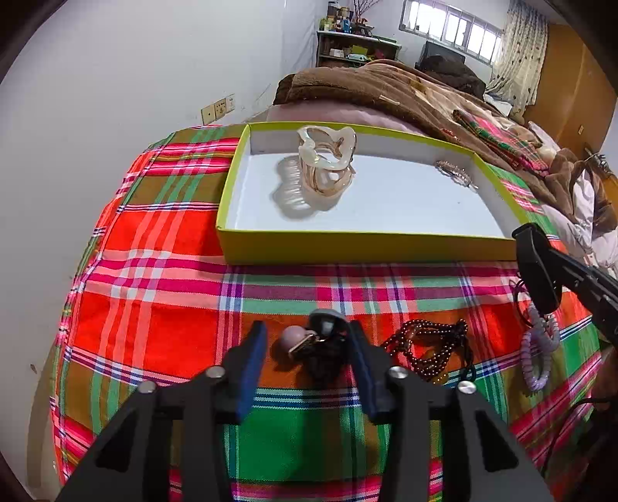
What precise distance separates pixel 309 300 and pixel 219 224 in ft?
0.218

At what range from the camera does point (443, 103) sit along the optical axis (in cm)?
58.9

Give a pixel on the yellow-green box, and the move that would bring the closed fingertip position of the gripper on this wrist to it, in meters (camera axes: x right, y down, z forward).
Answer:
(347, 247), offset (0.025, -0.046, 0.005)

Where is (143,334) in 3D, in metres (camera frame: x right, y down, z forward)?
(-0.096, 0.040, 0.113)

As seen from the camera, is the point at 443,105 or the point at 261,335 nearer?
the point at 261,335

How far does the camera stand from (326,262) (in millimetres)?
149

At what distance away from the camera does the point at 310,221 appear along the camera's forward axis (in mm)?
171

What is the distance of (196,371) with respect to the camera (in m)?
0.108

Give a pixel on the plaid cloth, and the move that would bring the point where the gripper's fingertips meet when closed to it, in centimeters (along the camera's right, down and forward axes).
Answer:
[162, 316], offset (-8.5, -0.5, -1.0)

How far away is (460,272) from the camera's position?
15.6 cm

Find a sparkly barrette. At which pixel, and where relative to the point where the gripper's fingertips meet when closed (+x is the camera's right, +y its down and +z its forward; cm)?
(456, 173), offset (18.4, -14.8, 10.1)

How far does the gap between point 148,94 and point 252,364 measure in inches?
36.78

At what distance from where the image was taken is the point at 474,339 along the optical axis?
12.7 cm

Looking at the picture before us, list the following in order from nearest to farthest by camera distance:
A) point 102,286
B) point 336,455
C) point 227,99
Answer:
1. point 336,455
2. point 102,286
3. point 227,99

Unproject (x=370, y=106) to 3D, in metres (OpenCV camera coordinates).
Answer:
(0.117, -0.288, 0.347)

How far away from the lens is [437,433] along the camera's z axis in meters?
0.094

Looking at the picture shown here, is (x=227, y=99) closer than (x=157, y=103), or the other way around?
(x=157, y=103)

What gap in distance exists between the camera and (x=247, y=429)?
0.315 ft

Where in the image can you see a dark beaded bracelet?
(429, 347)

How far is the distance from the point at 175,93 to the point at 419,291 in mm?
1021

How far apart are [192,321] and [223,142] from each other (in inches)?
8.10
